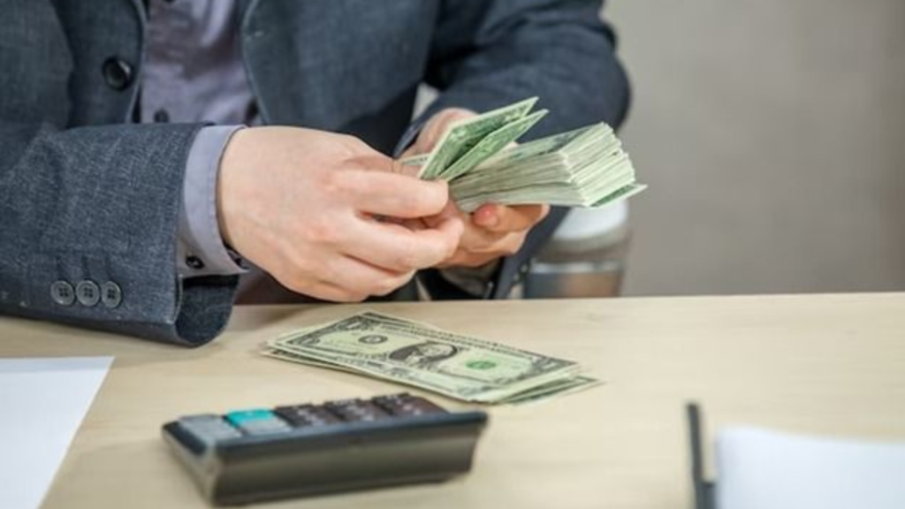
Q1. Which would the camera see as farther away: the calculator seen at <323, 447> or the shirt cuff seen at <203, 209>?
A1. That would be the shirt cuff.

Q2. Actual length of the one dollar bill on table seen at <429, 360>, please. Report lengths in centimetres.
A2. It comes to about 16.7 cm.

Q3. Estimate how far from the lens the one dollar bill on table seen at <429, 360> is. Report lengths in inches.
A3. It's roughly 41.1 in from the lens.

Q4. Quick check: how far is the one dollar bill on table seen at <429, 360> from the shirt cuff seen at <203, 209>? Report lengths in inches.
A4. It comes to 6.3 in.

